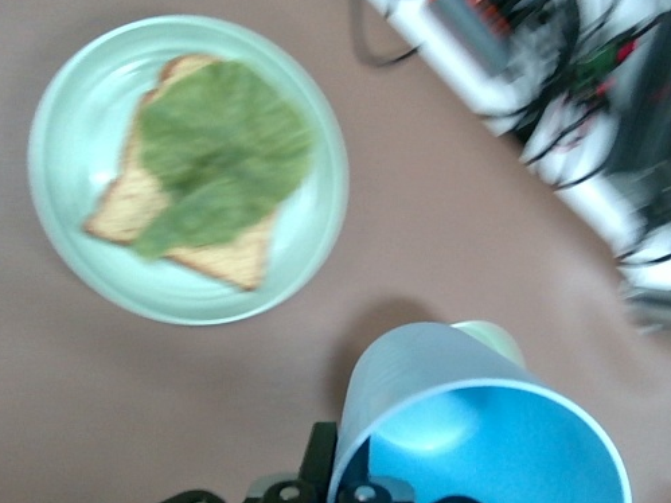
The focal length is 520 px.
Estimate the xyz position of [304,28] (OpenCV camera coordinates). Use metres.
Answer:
(-0.023, -0.170, 0.408)

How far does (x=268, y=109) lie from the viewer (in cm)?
37.0

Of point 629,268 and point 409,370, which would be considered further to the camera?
point 629,268

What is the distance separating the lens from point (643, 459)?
65.1 centimetres

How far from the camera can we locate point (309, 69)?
0.410 metres

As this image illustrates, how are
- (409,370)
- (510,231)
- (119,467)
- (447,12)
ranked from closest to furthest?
(409,370) → (119,467) → (447,12) → (510,231)

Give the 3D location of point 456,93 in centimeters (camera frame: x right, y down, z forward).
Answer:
(11.2, -14.5, 47.9)

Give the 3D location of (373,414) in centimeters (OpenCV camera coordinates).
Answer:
(1.0, 4.1, 13.0)

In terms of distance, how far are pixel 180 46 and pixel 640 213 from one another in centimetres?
53.3

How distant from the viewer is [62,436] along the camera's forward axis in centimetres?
34.0

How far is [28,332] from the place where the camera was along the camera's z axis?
33.0 cm

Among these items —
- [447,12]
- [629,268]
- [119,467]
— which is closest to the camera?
[119,467]

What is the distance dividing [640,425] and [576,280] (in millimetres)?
245

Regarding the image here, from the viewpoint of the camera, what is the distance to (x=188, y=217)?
33.4 centimetres

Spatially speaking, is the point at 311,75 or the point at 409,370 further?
the point at 311,75

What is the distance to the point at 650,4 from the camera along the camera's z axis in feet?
2.024

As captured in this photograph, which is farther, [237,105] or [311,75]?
[311,75]

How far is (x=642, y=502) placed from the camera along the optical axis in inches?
25.75

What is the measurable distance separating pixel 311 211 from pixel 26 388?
219 millimetres

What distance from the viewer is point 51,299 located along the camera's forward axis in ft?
1.100

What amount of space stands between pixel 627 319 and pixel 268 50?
1.729 feet

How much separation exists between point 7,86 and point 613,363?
65.1cm

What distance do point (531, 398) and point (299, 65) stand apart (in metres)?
0.314
